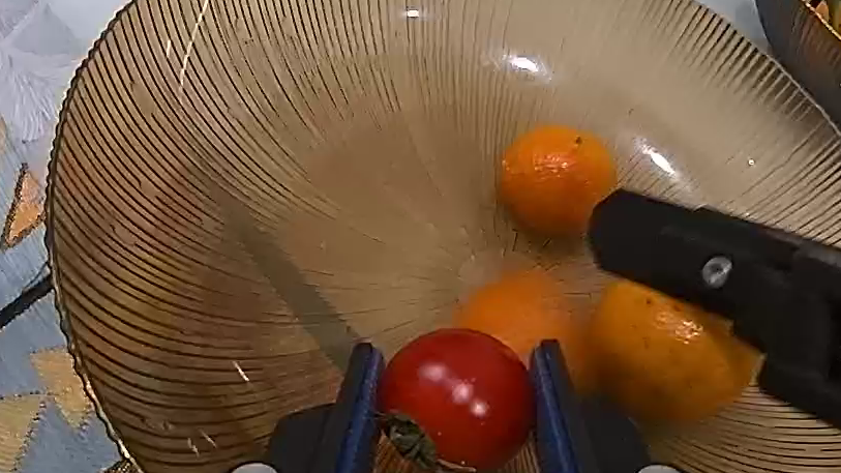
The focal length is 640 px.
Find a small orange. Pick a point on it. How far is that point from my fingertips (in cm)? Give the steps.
Where the fingertips would meet: at (451, 372), depth ≈ 13.1 cm
Small orange: at (558, 170), depth ≈ 22.6 cm
Forward = object depth − fingertip depth = 22.6 − 13.1 = 9.5 cm
Right of the fingertips ≈ 3.8 cm
Down from the fingertips ≈ -4.7 cm
Straight-line distance = √(forward² + right² + down²) = √(9.5² + 3.8² + (-4.7)²) = 11.3 cm
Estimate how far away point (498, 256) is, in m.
0.23
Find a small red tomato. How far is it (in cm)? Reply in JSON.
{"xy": [454, 398], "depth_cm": 10.4}
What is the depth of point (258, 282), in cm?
18.9
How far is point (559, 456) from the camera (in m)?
0.09
